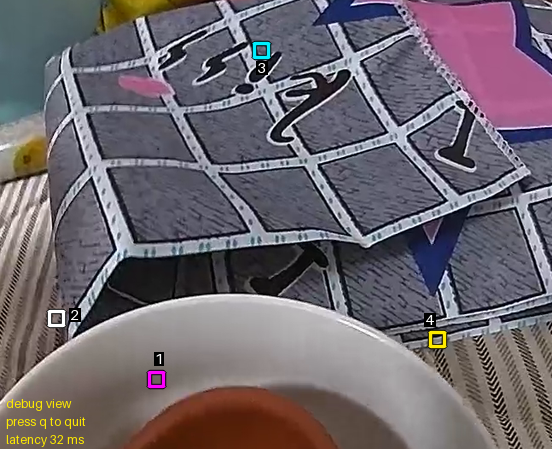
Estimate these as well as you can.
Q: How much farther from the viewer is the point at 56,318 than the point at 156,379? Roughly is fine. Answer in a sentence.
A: The offset in depth of the point at 56,318 relative to the point at 156,379 is 78 millimeters.
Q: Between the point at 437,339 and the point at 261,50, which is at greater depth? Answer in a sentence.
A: Of the pair the point at 437,339 and the point at 261,50, the one farther out is the point at 261,50.
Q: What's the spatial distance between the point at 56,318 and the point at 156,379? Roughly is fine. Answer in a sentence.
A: The segment joining the point at 56,318 and the point at 156,379 has a length of 99 millimeters.
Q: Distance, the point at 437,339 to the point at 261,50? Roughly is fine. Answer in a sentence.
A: The estimated distance from the point at 261,50 to the point at 437,339 is 144 millimeters.
